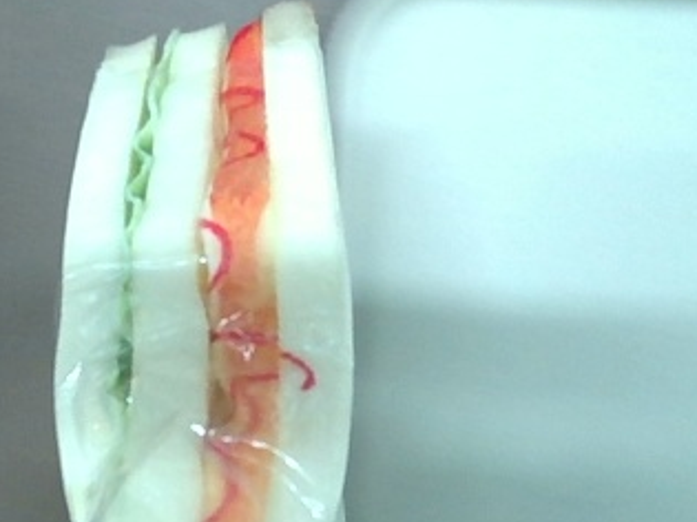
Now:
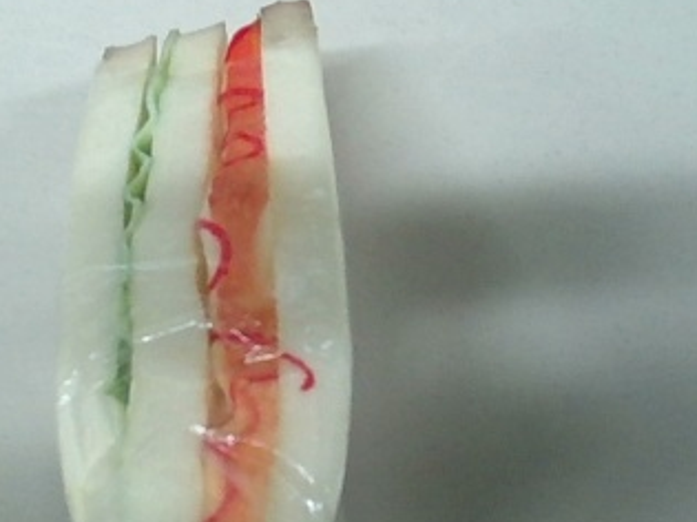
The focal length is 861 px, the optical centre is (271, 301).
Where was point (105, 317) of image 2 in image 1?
moved
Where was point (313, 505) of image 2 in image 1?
moved
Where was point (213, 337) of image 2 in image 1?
moved
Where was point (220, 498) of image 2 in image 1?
moved
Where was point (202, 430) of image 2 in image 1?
moved
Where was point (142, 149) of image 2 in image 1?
moved
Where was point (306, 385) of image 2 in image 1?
moved
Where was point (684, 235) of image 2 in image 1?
out of view
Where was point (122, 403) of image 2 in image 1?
moved
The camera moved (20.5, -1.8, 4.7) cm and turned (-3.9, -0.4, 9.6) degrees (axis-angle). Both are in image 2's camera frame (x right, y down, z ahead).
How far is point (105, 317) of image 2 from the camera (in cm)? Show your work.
In image 1: it moved, so can't triangulate
Depth ≈ 14.0 cm
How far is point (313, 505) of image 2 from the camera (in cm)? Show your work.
In image 1: it moved, so can't triangulate
Depth ≈ 12.6 cm
